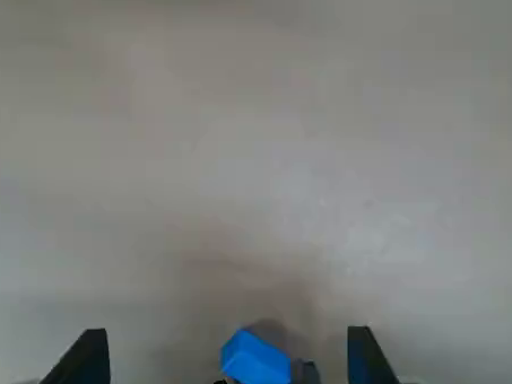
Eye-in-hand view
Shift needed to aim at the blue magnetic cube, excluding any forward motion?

right by 0.006 m; down by 0.060 m

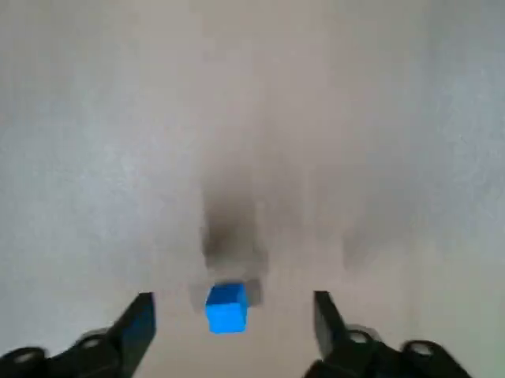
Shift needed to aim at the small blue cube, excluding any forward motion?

left by 0.006 m; down by 0.008 m

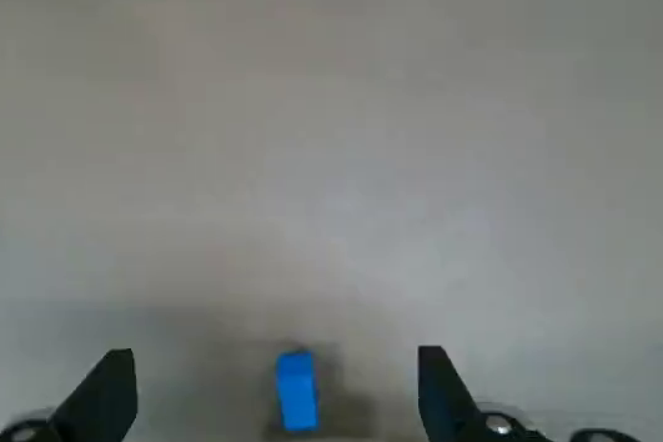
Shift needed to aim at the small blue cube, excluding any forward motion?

right by 0.002 m; down by 0.067 m

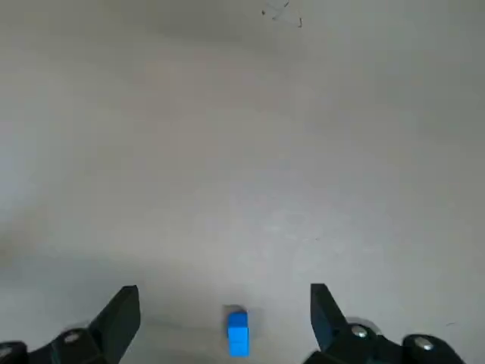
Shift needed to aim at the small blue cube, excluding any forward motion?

right by 0.003 m; down by 0.101 m

